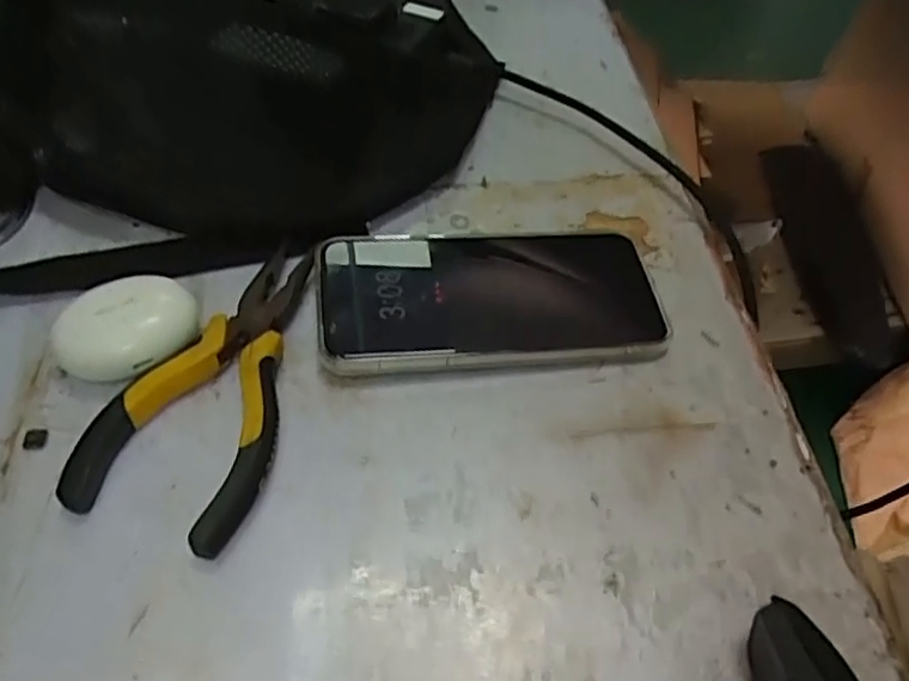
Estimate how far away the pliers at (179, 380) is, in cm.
31.1
